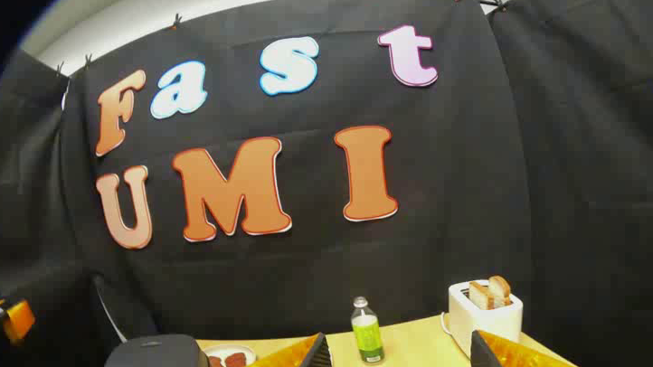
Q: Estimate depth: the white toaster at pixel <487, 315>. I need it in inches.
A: 16.7 inches
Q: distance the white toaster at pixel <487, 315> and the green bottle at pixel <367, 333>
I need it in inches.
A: 10.5 inches
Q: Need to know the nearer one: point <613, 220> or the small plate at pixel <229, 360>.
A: point <613, 220>
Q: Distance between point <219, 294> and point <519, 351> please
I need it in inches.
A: 36.3 inches
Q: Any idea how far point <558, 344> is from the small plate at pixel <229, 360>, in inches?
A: 41.6 inches
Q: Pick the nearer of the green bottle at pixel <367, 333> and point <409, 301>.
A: the green bottle at pixel <367, 333>
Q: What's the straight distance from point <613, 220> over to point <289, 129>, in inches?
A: 38.1 inches
